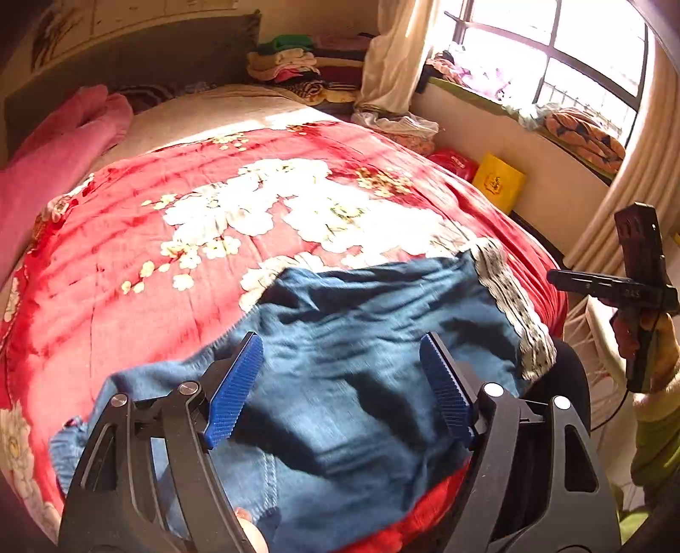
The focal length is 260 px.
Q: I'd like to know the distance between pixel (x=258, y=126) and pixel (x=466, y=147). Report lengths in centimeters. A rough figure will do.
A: 142 centimeters
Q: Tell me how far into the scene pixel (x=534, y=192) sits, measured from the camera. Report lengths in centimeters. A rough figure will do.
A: 122 centimeters
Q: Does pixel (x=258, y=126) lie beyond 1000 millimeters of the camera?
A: no
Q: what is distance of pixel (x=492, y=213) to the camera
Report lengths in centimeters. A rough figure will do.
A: 44 centimeters
